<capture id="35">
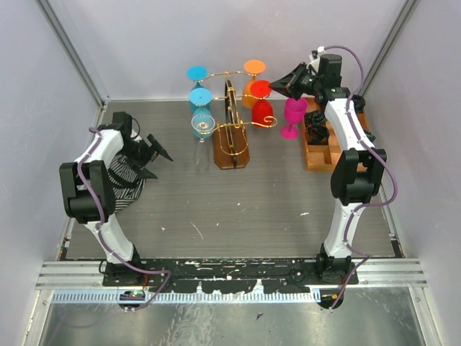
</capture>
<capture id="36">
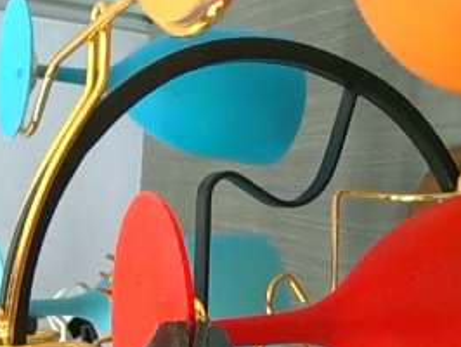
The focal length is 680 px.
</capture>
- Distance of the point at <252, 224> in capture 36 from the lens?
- 25.1 inches
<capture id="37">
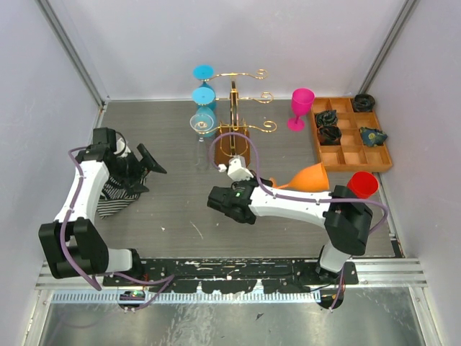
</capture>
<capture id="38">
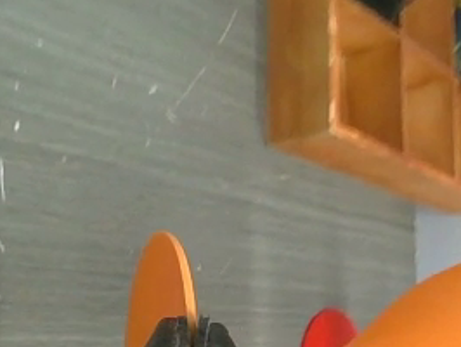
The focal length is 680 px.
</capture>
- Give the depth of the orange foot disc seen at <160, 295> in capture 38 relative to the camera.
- 6.7 inches
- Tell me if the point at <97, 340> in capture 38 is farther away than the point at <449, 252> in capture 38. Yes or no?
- No
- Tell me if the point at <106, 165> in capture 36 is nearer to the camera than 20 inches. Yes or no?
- No
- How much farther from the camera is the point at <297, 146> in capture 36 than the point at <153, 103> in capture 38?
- 9.0 inches
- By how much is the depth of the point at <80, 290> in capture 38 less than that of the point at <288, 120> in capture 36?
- 4.2 inches
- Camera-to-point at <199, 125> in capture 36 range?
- 15.2 inches
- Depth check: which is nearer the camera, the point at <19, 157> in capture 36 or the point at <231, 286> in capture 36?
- The point at <231, 286> in capture 36
